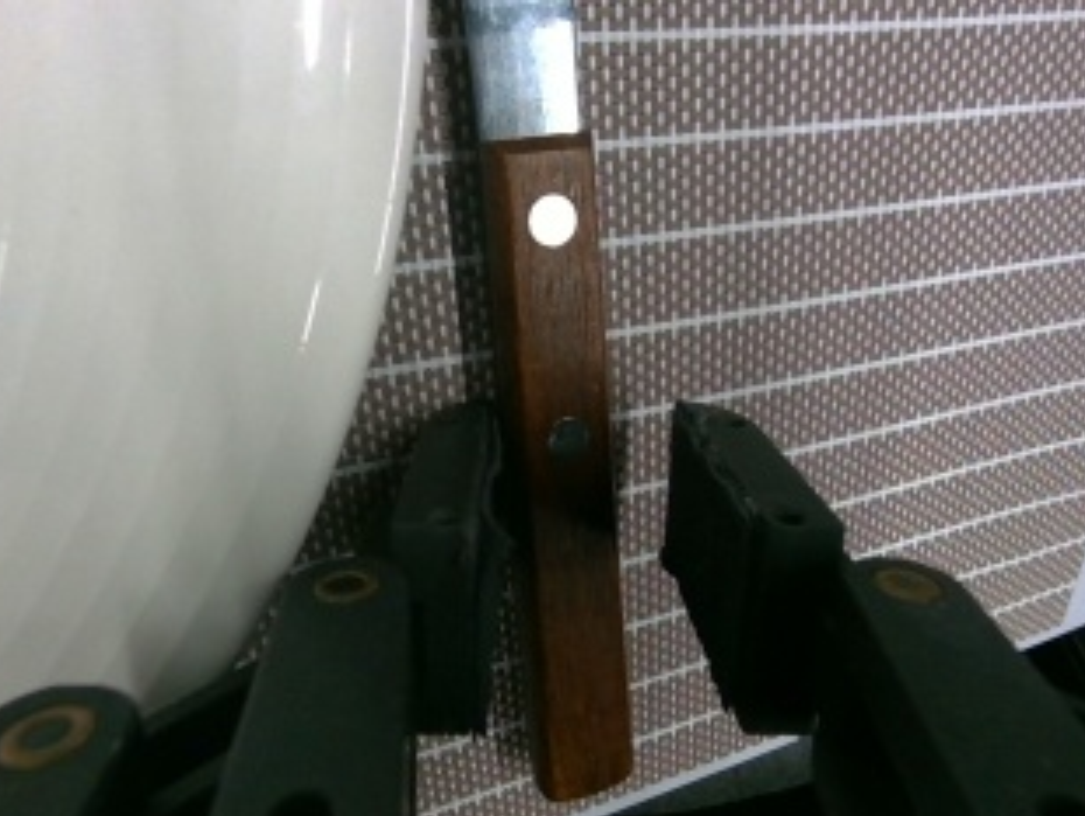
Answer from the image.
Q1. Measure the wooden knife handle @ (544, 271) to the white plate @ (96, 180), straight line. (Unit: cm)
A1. 4.9

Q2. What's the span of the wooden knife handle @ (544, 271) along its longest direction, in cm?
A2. 8.5

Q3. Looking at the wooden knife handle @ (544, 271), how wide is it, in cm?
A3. 1.0

